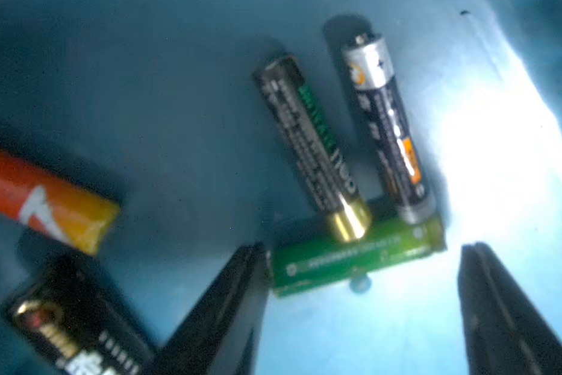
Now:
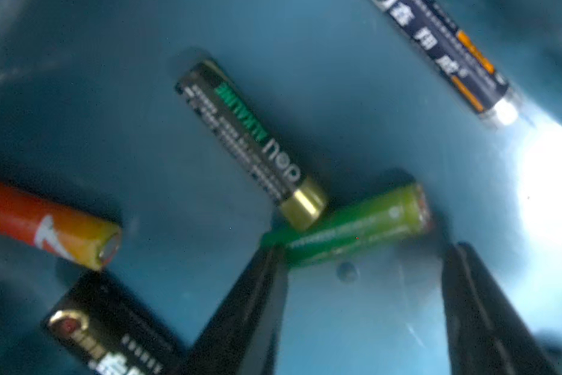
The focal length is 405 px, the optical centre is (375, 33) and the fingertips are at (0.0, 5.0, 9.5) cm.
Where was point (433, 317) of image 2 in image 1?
[436, 331]
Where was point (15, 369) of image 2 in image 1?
out of view
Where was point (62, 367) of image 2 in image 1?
[14, 361]
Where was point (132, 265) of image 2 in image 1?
[121, 253]
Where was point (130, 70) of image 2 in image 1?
[191, 45]
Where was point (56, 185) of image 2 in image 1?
[48, 150]
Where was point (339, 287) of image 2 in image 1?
[351, 299]
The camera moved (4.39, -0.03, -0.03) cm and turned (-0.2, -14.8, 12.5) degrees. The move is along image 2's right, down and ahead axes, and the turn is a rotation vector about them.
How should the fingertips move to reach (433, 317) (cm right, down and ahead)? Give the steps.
Same point in image 1: (436, 331)
Lens distortion: small
Without the rotation = (436, 331) rotated by (0.2, 14.8, -12.5) degrees = (621, 324)
Disparity in x = 621 − 433 = 188 px
Pixels from centre = 621 − 375 = 246 px
Depth = (focal length × move right − pixels from centre × move ahead) / disparity = (405 × 4.39 − 246 × (-0.03)) / 188 = (1777.95 − (-7.38)) / 188 = 1785.33 / 188 = 9.5 cm
Right of the camera ≈ 1.4 cm
Down from the camera ≈ 6.3 cm
From the fingertips = (right, down, depth) − fingertips = (1.4, 6.3, 9.5) − (0.0, 5.0, 9.5) = (1.4, 1.3, 0.0) cm
Would closing now pinch that exact spot? maybe
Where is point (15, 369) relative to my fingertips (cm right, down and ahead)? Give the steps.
Same point in image 1: out of view, so can't triangulate
Depth by eye ≈ 10.4 cm
Right of the camera ≈ -9.3 cm
Down from the camera ≈ 8.1 cm
From the fingertips = (right, down, depth) − fingertips = (-9.3, 8.1, 10.4) − (0.0, 5.0, 9.5) = (-9.3, 3.1, 0.9) cm
Would closing now pinch that exact spot? no
